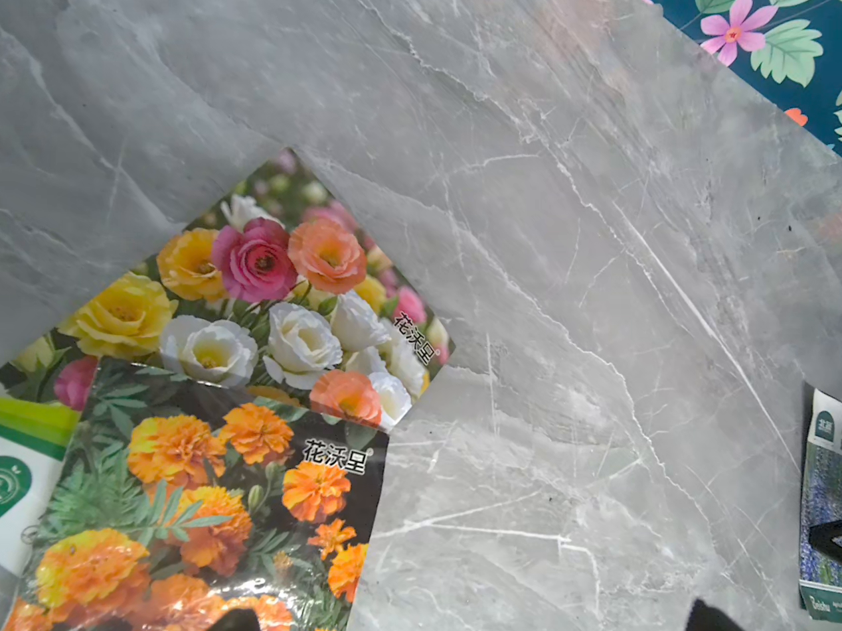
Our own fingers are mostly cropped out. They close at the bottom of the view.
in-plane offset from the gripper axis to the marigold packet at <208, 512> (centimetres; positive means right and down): (-10.6, 3.3)
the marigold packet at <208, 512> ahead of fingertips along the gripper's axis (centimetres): 7.0
